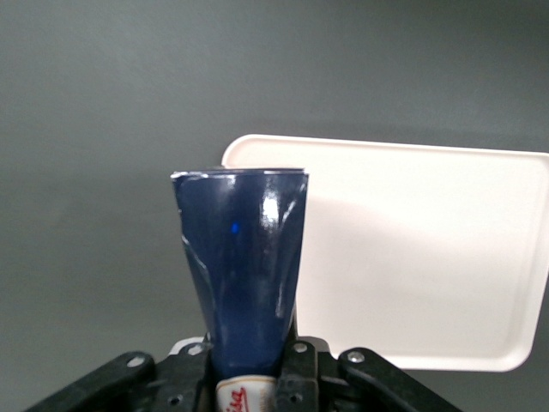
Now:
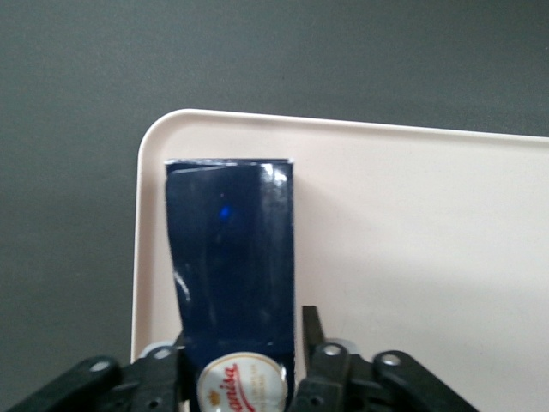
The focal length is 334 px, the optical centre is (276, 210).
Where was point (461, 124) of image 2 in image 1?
[420, 138]
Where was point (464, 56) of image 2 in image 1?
[423, 94]
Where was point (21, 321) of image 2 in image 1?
[141, 270]
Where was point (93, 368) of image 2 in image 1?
on the gripper
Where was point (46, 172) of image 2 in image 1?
[154, 174]
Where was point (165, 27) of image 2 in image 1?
[231, 77]
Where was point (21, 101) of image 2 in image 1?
[137, 128]
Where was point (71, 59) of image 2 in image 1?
[169, 100]
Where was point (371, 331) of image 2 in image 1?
[364, 269]
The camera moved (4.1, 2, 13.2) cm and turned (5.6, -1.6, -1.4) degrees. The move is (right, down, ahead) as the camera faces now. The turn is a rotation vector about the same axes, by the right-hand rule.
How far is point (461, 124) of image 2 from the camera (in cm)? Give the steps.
Same point in image 1: (420, 138)
Lens distortion: small
With the camera's turn undone = (420, 138) rotated by (-5.6, 1.6, 1.4) degrees = (430, 174)
Disparity in y = 174 - 124 = 50 px
Pixels from centre = 174 - 210 = -36 px
Depth = (focal length * move down - pixels from centre * move ahead) / disparity = (334 * 2 - (-36) * 13.2) / 50 = (668 - (-475.2)) / 50 = 1143.2 / 50 = 22.9 cm
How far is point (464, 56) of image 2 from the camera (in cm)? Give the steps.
Same point in image 1: (423, 94)
Lens distortion: small
With the camera's turn undone = (423, 94) rotated by (-5.6, 1.6, 1.4) degrees = (432, 132)
Disparity in y = 132 - 56 = 76 px
Pixels from centre = 132 - 210 = -78 px
Depth = (focal length * move down - pixels from centre * move ahead) / disparity = (334 * 2 - (-78) * 13.2) / 76 = (668 - (-1029.6)) / 76 = 1697.6 / 76 = 22.3 cm
